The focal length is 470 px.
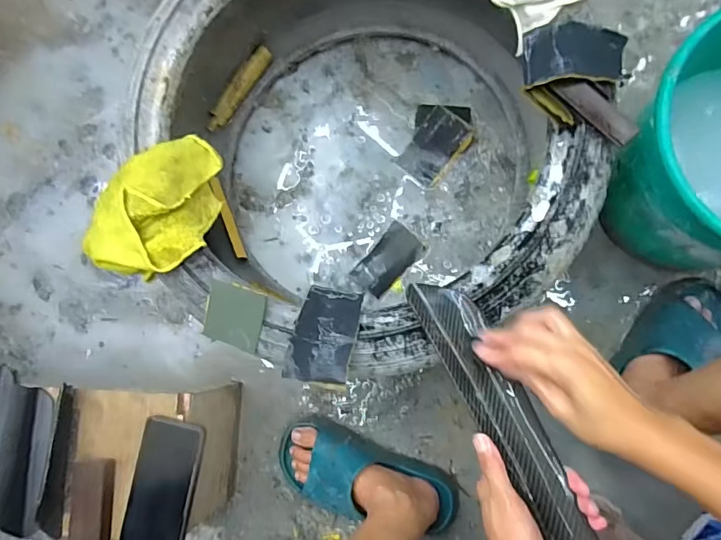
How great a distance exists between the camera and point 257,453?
2.411ft

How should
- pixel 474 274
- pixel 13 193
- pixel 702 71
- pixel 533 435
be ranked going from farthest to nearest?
pixel 13 193
pixel 702 71
pixel 474 274
pixel 533 435

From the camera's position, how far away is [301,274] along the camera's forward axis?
0.752 metres

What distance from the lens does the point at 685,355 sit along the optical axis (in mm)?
587

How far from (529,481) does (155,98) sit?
59.4 centimetres

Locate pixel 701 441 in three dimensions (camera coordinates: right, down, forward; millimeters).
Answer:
(249, 125, 344)

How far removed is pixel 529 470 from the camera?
0.426 meters

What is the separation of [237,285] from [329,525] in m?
0.427

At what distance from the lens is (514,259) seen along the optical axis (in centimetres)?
49.3

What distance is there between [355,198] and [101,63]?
1.746 ft

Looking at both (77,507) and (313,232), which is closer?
(77,507)

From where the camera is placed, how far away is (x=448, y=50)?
747 mm

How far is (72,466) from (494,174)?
2.313 feet

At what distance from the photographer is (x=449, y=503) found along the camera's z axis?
649 mm

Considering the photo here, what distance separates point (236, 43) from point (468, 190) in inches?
17.01

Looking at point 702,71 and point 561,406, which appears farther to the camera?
point 702,71

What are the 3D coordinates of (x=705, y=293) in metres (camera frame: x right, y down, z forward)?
(0.474, 0.033, 0.649)

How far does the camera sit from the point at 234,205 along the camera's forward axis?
0.776 meters

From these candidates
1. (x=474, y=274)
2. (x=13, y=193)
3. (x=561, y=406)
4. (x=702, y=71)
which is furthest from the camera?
(x=13, y=193)

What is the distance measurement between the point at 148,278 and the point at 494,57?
1.943ft

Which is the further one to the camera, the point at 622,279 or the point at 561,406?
the point at 622,279

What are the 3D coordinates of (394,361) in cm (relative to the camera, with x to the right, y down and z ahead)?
(3.7, 9.9, 50.4)

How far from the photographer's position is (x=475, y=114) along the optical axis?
2.442 ft
